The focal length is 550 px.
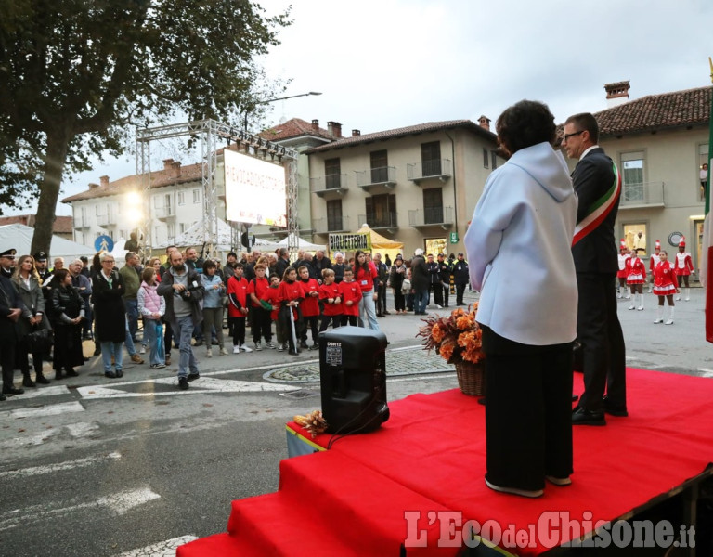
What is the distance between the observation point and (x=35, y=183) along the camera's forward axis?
1839cm

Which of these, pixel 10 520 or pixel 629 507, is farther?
pixel 10 520

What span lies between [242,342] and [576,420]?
9230mm

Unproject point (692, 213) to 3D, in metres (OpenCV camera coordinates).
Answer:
(18.91, -3.69, 31.02)

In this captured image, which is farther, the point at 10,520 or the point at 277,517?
the point at 10,520

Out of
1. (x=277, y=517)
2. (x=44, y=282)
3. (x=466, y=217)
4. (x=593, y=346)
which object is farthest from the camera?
(x=466, y=217)

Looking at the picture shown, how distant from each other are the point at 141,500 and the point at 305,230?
42.8 meters

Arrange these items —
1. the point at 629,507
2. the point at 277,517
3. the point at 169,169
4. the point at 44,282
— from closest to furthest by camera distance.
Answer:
the point at 629,507
the point at 277,517
the point at 44,282
the point at 169,169

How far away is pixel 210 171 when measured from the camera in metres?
17.2

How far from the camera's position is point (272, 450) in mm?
5047

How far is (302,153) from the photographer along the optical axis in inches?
1785

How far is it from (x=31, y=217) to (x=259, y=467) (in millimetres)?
76409

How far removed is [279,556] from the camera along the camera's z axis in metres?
2.57

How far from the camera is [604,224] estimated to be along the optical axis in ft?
12.4

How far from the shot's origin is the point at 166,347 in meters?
11.4

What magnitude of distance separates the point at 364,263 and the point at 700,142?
2711cm

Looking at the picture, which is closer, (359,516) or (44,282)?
(359,516)

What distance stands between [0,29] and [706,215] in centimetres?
1466

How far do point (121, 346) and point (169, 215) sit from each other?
49.5m

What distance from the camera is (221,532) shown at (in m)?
3.53

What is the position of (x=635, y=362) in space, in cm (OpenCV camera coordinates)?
(431, 130, 850)

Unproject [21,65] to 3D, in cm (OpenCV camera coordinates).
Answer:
(-923, -587, 1518)

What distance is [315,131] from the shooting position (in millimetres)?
47000
